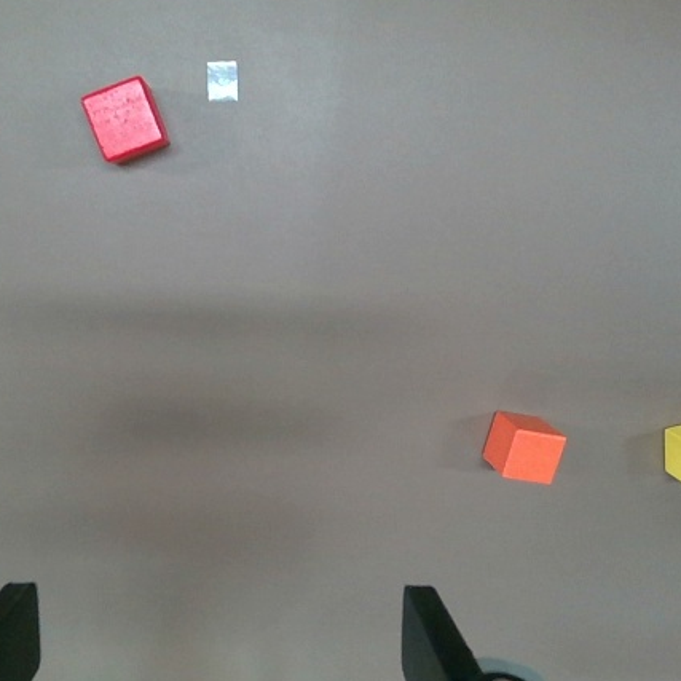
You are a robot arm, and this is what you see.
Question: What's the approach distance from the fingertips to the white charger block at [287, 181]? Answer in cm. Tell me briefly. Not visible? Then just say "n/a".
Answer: n/a

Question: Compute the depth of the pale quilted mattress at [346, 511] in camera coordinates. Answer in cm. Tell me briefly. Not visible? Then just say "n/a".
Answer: n/a

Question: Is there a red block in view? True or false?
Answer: True

